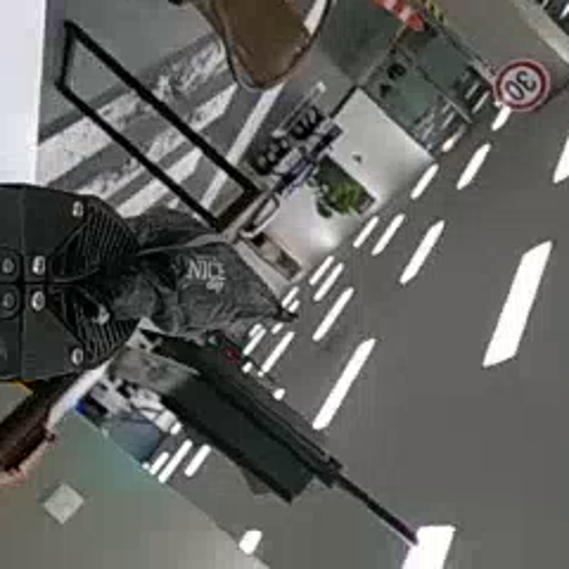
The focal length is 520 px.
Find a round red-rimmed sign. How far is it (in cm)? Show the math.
Pixel: (522, 86)
Endpoints: (494, 85), (548, 85)
Apparent size = 548 − 494 = 54 px
Physical size ≈ 43.9 cm
Distance = focal length × physical size / apparent size = 520 × 43.9 / 54 = 422.7 cm
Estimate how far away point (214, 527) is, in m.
2.588
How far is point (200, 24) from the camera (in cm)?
284.1
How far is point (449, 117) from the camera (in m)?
9.980
